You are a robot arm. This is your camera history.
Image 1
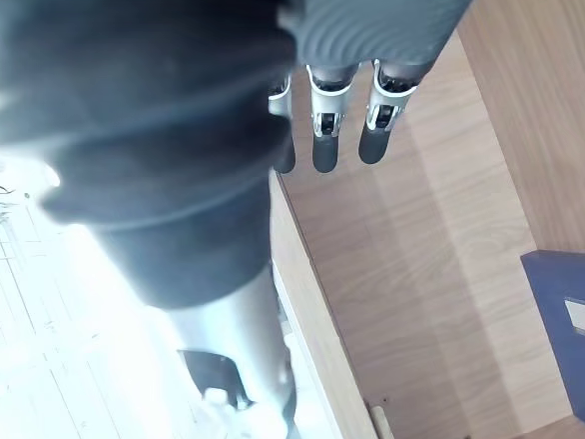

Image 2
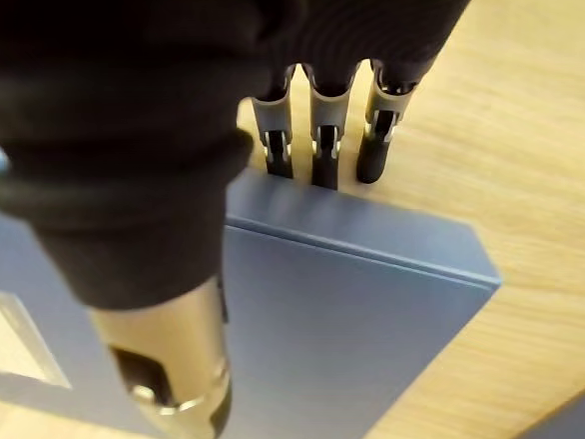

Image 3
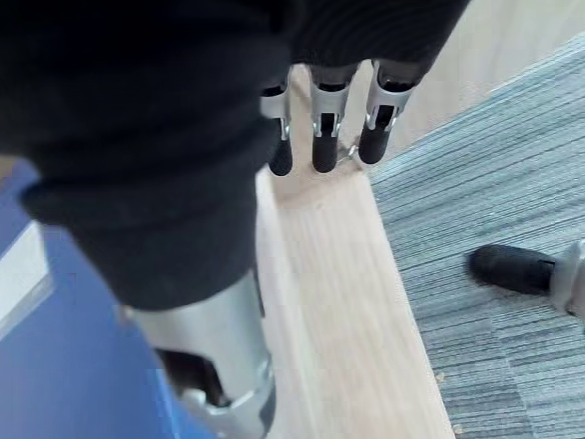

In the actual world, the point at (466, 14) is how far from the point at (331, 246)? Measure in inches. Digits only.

15.5

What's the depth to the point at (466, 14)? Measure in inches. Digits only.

14.0

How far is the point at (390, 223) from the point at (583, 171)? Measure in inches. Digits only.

12.3

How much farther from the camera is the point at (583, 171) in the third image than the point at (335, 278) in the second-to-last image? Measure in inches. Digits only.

14.7

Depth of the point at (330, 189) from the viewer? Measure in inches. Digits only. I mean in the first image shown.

16.1

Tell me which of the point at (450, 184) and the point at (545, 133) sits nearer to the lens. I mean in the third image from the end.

point at (545, 133)

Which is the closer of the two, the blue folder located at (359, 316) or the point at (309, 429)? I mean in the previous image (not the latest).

blue folder located at (359, 316)

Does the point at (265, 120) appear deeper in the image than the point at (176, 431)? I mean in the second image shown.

yes

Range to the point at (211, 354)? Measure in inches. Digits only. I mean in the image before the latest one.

2.6

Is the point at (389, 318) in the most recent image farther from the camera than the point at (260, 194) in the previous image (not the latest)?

yes

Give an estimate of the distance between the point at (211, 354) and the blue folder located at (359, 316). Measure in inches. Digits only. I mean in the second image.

3.3

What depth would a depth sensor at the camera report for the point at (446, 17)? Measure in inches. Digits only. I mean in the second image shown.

2.2

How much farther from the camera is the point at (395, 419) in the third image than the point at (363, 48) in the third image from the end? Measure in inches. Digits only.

16.2

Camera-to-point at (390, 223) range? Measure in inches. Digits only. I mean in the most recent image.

24.3

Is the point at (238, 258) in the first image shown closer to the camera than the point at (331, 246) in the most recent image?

yes

